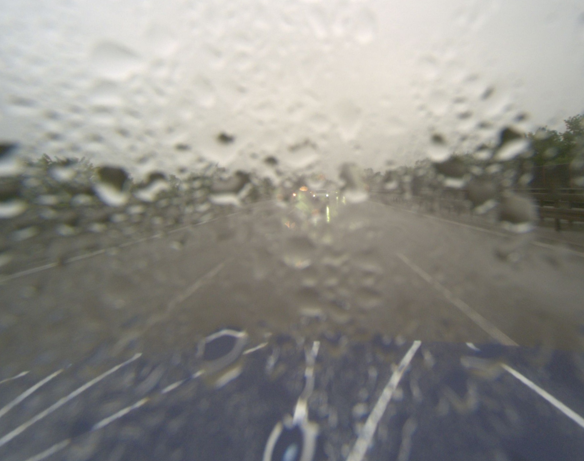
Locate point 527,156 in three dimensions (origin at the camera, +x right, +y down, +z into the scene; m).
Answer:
(33.54, -10.37, 38.44)

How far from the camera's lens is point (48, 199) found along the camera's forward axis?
1966 cm

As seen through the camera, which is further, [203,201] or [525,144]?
[525,144]

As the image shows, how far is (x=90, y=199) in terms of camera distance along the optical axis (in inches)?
884

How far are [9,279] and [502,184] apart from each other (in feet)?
174

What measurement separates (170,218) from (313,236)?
42.1 ft

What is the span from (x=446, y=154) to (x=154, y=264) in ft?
273

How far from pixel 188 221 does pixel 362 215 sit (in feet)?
33.3

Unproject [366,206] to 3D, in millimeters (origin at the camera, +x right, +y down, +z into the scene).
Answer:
(5218, -1696, 20219)

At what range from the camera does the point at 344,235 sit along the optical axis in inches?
395

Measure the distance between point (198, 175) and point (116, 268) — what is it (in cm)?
4911

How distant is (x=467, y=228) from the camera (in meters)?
10.4

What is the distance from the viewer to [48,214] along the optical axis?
463 inches

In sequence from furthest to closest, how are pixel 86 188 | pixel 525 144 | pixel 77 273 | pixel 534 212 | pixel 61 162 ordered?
pixel 525 144
pixel 86 188
pixel 61 162
pixel 534 212
pixel 77 273

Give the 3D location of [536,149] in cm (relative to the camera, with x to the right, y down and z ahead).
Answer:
(3455, -1131, 3801)

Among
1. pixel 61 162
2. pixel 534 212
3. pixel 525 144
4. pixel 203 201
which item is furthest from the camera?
pixel 525 144

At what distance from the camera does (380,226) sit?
11749mm

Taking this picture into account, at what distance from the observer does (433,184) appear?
7174 centimetres

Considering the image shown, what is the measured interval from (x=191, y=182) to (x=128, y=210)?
3317cm

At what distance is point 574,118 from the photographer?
1287 inches

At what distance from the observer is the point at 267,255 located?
7802 millimetres

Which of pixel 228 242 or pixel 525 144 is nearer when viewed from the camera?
pixel 228 242

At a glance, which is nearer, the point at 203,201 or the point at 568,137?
the point at 203,201
